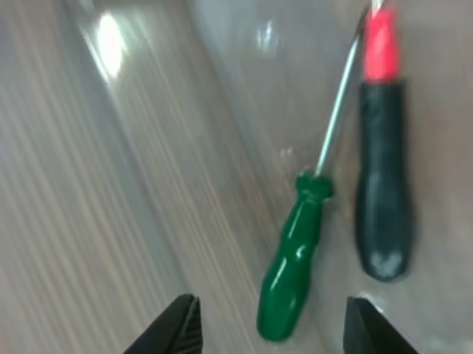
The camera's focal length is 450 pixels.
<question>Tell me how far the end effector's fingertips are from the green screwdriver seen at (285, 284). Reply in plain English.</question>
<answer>From the fingertips, the distance to the green screwdriver seen at (285, 284) comes to 9.6 cm.</answer>
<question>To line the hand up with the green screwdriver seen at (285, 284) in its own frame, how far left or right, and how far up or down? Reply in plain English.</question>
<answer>Aligning the claw with the green screwdriver seen at (285, 284) in the end effector's frame takes 0.4 cm to the right and 5.7 cm down.</answer>
